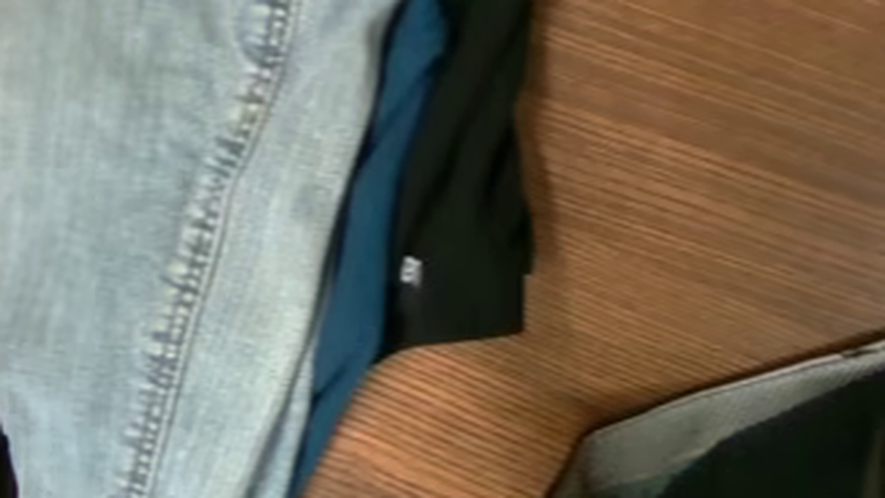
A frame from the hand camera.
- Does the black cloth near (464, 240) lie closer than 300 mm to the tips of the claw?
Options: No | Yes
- Yes
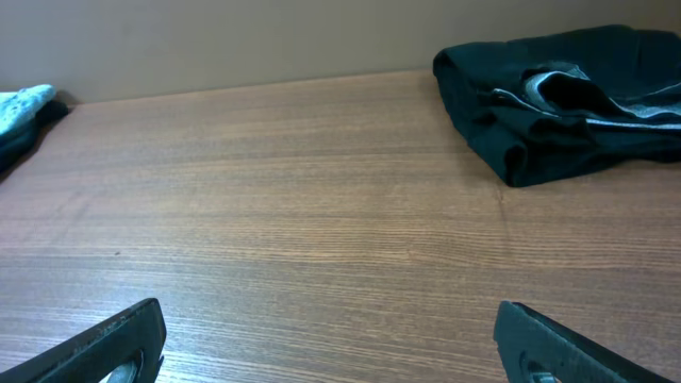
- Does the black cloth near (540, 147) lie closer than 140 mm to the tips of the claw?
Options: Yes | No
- No
